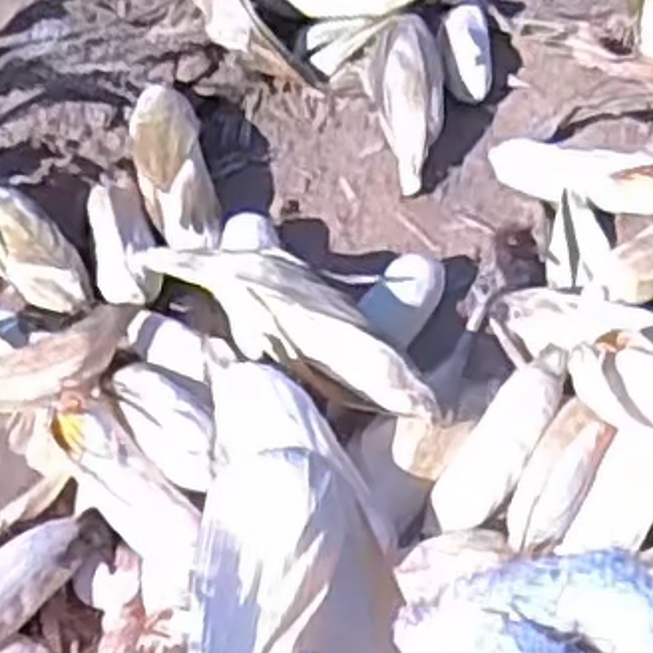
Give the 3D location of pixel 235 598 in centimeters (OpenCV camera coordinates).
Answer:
(-2.5, 7.6, 31.2)

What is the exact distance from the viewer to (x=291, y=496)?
348 millimetres

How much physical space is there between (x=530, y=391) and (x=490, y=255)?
0.210 m

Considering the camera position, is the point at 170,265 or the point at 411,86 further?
the point at 411,86

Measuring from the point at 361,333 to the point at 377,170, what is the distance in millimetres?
336

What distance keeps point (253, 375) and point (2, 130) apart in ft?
1.831

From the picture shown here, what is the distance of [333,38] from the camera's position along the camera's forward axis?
1.262 meters

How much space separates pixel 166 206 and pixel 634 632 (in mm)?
850

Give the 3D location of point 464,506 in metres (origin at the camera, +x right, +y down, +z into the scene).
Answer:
(0.108, 0.140, 0.867)

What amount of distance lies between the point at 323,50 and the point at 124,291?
0.401 meters

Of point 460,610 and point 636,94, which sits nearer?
point 460,610

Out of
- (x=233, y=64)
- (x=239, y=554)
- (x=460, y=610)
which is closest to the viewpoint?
(x=460, y=610)

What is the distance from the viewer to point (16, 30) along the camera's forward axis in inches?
52.61

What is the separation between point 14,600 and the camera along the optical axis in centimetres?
79.2

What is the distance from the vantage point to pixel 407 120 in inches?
45.24

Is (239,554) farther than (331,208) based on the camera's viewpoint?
No

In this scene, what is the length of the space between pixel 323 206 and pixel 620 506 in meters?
0.449

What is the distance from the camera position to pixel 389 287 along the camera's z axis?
3.273 feet

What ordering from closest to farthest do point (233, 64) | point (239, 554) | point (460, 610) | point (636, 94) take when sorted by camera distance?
point (460, 610), point (239, 554), point (636, 94), point (233, 64)

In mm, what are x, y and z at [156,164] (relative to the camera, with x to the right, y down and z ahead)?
(-160, -152, 1094)

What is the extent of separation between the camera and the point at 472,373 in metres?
0.979

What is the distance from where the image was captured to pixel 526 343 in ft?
3.261

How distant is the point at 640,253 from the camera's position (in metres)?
0.992
